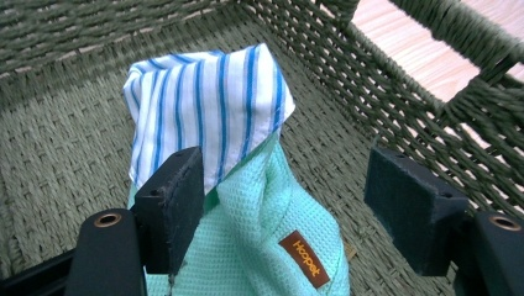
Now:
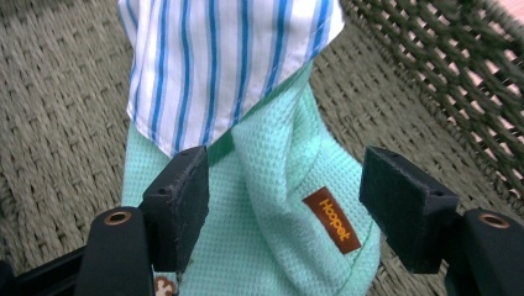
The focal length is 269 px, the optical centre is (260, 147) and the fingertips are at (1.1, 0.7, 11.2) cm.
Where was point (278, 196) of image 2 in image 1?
[254, 240]
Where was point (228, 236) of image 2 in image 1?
[216, 280]
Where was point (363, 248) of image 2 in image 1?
[333, 282]
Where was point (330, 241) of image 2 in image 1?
[304, 277]
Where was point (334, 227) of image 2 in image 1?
[306, 265]
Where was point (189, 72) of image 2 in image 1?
[181, 143]
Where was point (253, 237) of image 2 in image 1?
[239, 279]
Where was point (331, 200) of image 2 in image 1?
[303, 241]
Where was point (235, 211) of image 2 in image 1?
[222, 256]
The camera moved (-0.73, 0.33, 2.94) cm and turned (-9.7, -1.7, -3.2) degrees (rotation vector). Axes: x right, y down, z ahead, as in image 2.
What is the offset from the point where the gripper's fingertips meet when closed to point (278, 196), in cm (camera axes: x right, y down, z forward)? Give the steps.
In image 1: (254, 240)
Lens distortion: small
Without the rotation = (254, 240) rotated by (9.7, 1.7, 3.2) degrees = (258, 191)
Disparity in x = 258 - 278 = -20 px
Pixels from centre = 258 - 260 = -2 px
Depth = (focal length * move right - pixels from centre * move ahead) / disparity = (269 * (-0.73) - (-2) * 2.94) / (-20) = (-196.37 - (-5.88)) / (-20) = -190.49 / (-20) = 9.5 cm
Right of the camera = (x - centre x) * depth / focal length = (278 - 260) * 9.5 / 269 = 0.6 cm
Down from the camera = (y - centre y) * depth / focal length = (196 - 147) * 9.5 / 269 = 1.7 cm
Offset = (right, down, depth) - fingertips = (0.6, 1.7, 9.5) - (1.1, 0.7, 11.2) = (-0.5, 1.0, -1.7) cm
Between the fingers? yes
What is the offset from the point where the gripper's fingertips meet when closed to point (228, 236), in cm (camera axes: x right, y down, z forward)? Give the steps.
In image 1: (216, 280)
Lens distortion: small, but there's too little parallax to triangulate reliably
Depth: about 12.9 cm
Right of the camera = (x - centre x) * depth / focal length = (228 - 260) * 12.9 / 269 = -1.5 cm
Down from the camera = (y - centre y) * depth / focal length = (236 - 147) * 12.9 / 269 = 4.3 cm
Offset = (right, down, depth) - fingertips = (-1.5, 4.3, 12.9) - (1.1, 0.7, 11.2) = (-2.6, 3.6, 1.7) cm
Between the fingers? no
